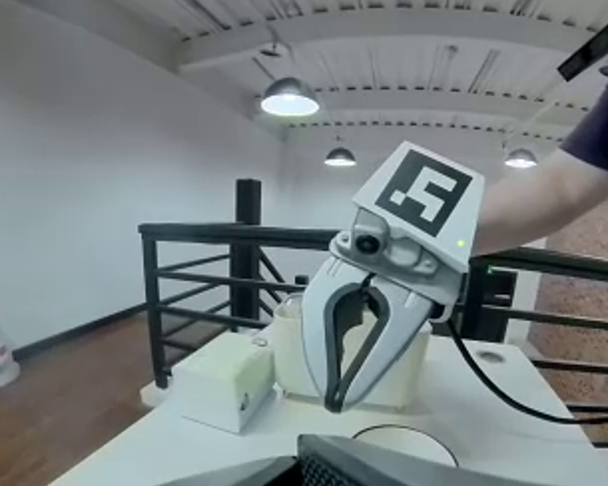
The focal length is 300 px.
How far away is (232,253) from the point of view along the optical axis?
210.6 cm

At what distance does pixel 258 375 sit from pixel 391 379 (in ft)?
0.574

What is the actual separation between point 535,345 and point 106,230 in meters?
5.501

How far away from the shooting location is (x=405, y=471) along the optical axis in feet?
0.221

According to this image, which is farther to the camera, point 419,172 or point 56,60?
point 56,60

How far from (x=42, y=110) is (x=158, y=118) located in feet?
3.864

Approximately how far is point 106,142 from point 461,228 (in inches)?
113.28

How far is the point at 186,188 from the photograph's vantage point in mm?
3269

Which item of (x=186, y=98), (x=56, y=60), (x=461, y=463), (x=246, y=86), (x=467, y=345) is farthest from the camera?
(x=246, y=86)

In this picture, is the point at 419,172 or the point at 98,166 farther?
the point at 98,166

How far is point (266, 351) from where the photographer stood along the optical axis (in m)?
0.389

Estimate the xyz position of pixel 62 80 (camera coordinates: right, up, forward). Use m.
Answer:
(-1.780, 1.321, 1.832)

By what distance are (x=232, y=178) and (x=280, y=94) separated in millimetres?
2032

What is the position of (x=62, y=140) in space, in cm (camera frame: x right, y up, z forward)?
(-180.1, 85.8, 191.1)

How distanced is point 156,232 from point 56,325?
156.1cm

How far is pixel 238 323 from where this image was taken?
124.8 cm

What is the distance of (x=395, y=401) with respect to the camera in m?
0.359

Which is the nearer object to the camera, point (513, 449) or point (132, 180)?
point (513, 449)

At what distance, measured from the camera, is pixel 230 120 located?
12.839 feet

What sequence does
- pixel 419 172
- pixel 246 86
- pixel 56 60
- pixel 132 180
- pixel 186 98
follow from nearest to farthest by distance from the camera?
pixel 419 172
pixel 56 60
pixel 132 180
pixel 186 98
pixel 246 86

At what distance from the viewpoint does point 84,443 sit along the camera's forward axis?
39.37 inches

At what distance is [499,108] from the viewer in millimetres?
3518

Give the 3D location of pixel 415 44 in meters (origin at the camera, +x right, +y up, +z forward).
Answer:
(1.117, 2.027, 2.787)
